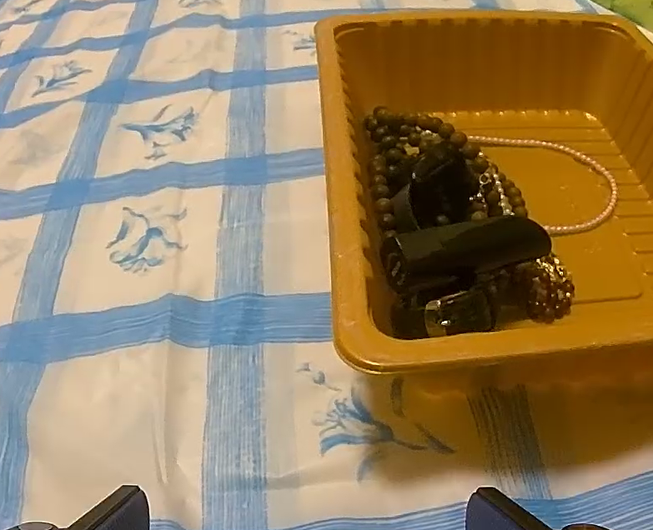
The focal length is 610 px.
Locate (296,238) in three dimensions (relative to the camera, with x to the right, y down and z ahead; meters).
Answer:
(-0.015, -0.014, 0.322)

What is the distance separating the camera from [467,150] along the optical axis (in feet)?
0.936

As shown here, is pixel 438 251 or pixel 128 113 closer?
pixel 438 251

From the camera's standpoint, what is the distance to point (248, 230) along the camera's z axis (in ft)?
1.077

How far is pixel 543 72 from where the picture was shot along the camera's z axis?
38.9 cm

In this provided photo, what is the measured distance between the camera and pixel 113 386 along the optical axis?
260mm

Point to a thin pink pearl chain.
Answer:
[613,193]

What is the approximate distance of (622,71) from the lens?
366 mm

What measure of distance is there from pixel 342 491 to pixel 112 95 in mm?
358

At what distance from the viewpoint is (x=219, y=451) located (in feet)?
0.774

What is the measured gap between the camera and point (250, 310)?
0.289 metres

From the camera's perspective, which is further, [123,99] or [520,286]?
[123,99]

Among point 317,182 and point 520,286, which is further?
point 317,182

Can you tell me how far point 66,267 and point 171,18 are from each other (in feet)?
1.100

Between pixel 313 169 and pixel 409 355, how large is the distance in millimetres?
194

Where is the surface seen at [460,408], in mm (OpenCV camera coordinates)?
(55, 58, 245)

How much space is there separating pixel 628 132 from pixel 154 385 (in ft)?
1.036

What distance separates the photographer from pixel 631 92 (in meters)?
0.357
